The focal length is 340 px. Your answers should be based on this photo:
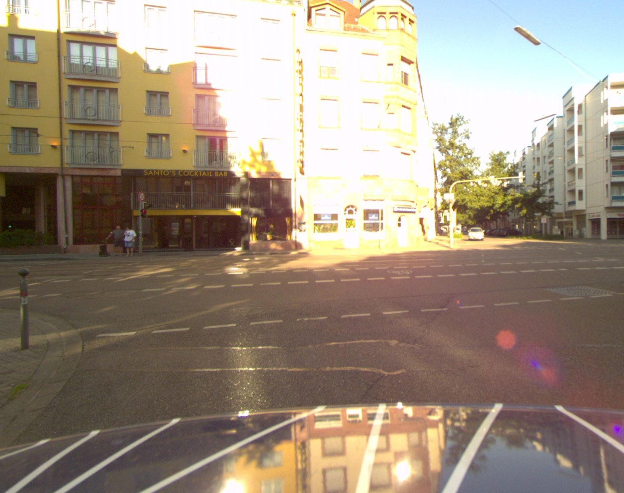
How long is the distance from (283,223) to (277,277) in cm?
1738

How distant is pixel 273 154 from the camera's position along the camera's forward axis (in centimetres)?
2420

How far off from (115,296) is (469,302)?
8.42 meters

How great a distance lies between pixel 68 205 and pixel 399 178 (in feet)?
69.2

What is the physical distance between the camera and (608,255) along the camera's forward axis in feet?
48.4

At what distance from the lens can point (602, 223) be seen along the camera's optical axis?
33185 mm

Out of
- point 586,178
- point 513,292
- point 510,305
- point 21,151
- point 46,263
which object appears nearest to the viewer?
point 510,305

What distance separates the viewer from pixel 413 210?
84.4ft

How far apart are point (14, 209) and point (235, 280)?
28.0m

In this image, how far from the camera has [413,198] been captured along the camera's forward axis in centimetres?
2551

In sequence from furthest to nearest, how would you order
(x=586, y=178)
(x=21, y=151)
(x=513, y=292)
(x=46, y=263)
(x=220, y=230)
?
1. (x=586, y=178)
2. (x=220, y=230)
3. (x=21, y=151)
4. (x=46, y=263)
5. (x=513, y=292)

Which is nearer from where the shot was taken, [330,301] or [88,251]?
[330,301]

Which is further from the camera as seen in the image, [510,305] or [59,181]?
[59,181]

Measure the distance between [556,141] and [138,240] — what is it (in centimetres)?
5367

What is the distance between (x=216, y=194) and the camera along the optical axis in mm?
24743

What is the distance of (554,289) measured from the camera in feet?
24.2

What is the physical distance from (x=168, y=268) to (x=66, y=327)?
28.5 ft

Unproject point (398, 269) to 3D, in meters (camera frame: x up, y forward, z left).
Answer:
(-0.85, 12.42, -3.29)

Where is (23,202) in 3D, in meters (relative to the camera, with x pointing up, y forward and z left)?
(3.40, 30.79, 20.87)

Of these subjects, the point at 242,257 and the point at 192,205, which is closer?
the point at 242,257

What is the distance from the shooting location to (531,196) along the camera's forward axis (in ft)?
132

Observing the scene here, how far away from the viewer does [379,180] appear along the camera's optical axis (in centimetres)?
2446

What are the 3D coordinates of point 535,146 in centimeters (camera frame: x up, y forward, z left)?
(1898, 5747, -4246)
